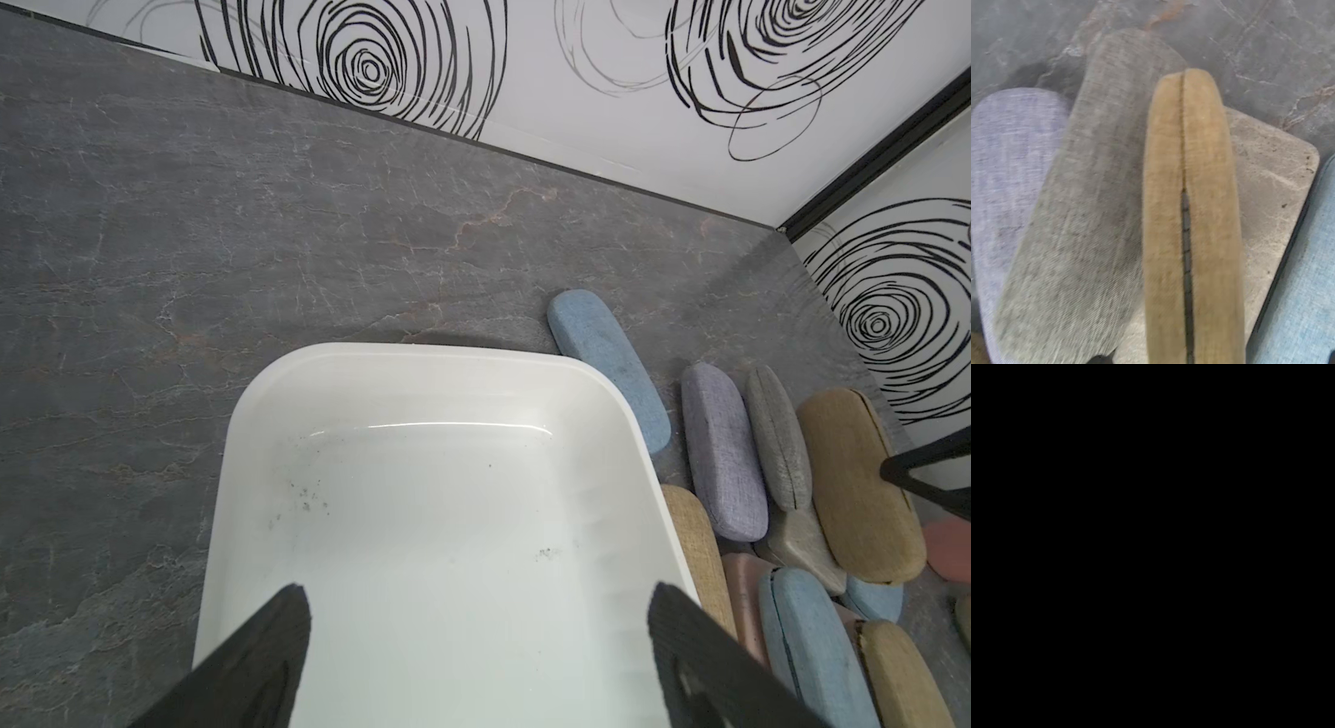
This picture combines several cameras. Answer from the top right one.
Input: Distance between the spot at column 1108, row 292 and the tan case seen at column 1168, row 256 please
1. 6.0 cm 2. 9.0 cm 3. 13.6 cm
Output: 1
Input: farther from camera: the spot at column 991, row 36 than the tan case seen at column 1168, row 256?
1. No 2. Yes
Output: 2
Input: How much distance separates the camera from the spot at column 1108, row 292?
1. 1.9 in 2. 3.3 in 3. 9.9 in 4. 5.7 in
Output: 4
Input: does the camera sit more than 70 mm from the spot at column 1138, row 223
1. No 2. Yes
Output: 2
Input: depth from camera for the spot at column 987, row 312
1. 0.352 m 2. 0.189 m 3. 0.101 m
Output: 2
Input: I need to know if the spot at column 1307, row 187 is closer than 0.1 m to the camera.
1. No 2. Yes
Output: 1
